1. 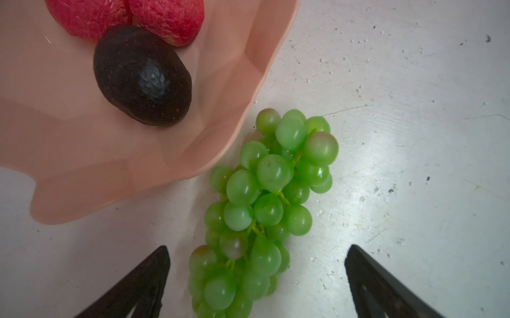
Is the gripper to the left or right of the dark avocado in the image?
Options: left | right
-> right
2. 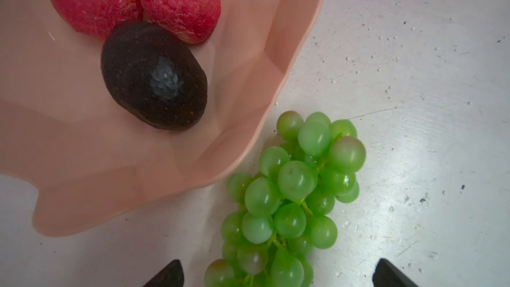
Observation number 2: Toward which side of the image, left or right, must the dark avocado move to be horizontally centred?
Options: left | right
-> right
